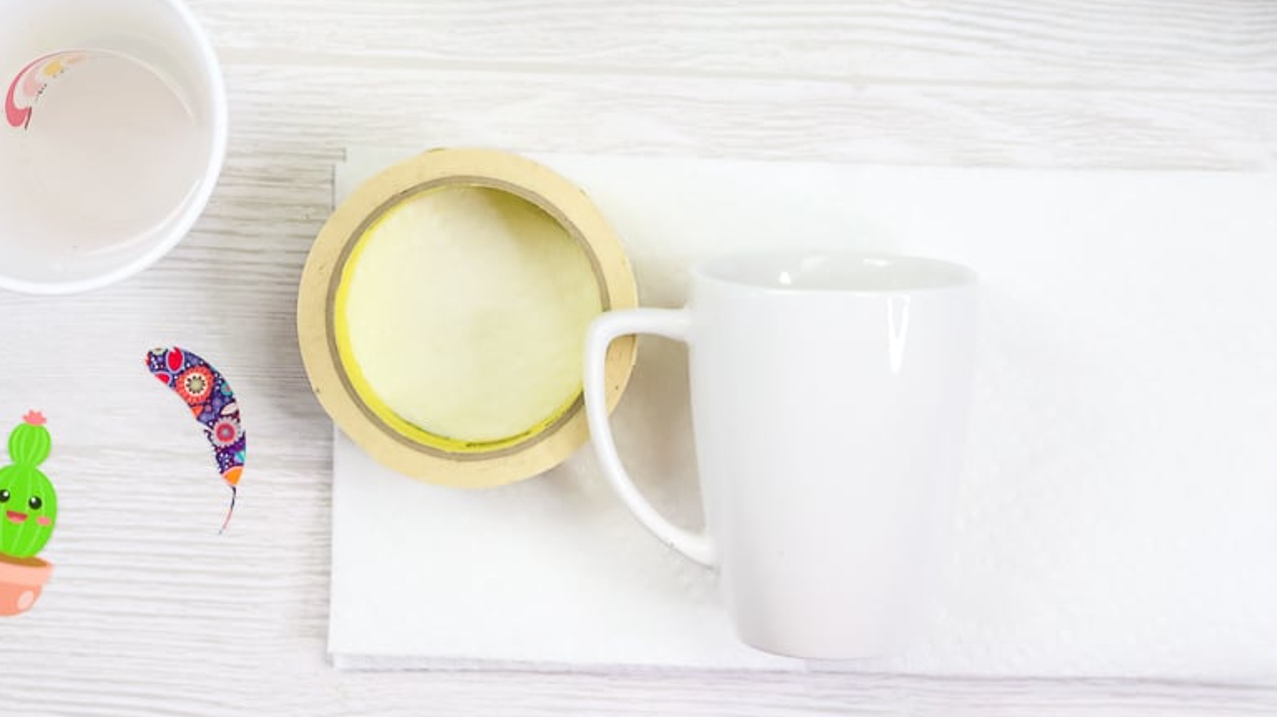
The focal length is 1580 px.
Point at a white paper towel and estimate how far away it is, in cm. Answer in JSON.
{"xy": [1048, 463], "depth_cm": 48.1}
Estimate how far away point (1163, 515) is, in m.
0.48
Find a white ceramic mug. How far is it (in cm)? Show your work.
Pixel: (814, 437)
Edge pixels: (811, 254), (819, 656)
Span in pixels = sqrt((819 - 811)**2 + (656 - 254)**2) = 402 px
Physical span ~ 10.3 cm
Distance = focal length * physical span / span in pixels = 1580 * 10.3 / 402 = 40.5 cm
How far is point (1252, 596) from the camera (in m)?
0.48
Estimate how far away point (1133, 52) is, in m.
0.48
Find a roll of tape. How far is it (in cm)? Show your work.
Pixel: (342, 329)
Edge pixels: (414, 477), (485, 150)
Span in pixels = sqrt((485 - 414)**2 + (477 - 150)**2) = 335 px
Physical span ~ 9.3 cm
Distance = focal length * physical span / span in pixels = 1580 * 9.3 / 335 = 43.9 cm
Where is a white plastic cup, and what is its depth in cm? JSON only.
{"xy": [75, 130], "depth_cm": 42.6}
